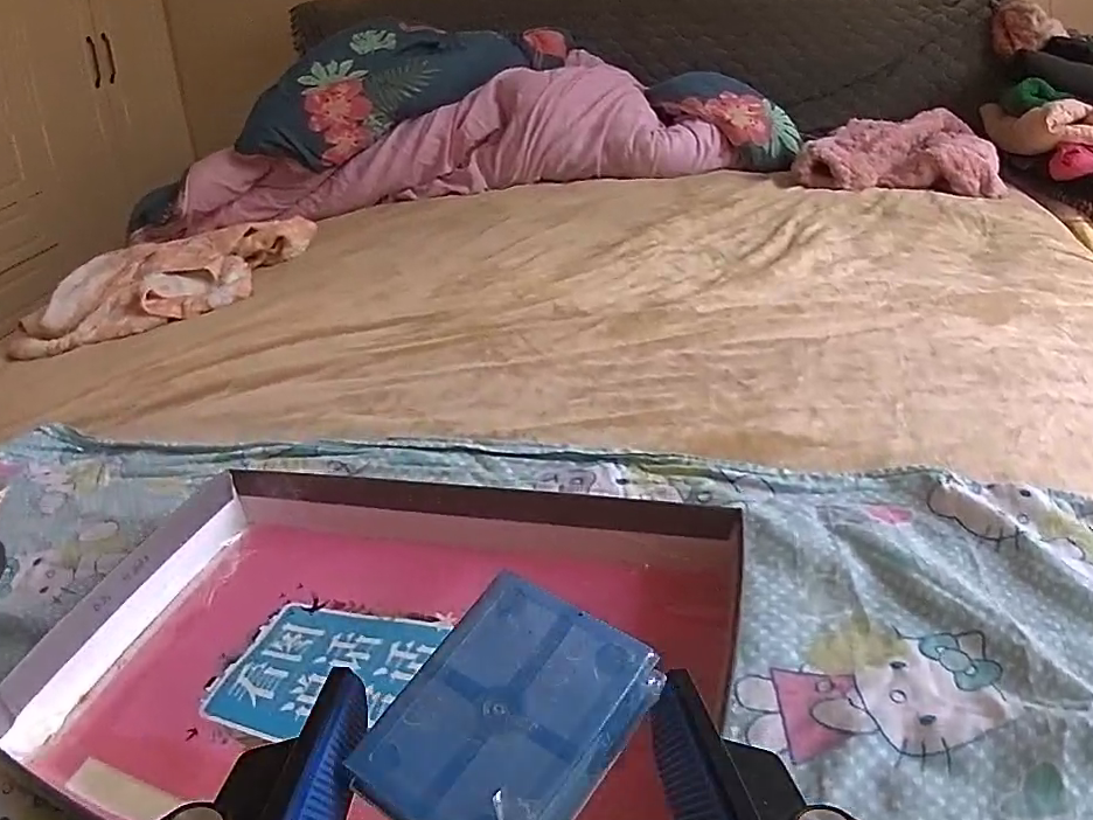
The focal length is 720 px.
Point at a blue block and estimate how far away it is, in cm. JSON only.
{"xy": [492, 751], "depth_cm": 10.2}
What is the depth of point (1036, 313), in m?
0.585
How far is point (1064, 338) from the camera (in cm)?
53.6
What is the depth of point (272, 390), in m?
0.611
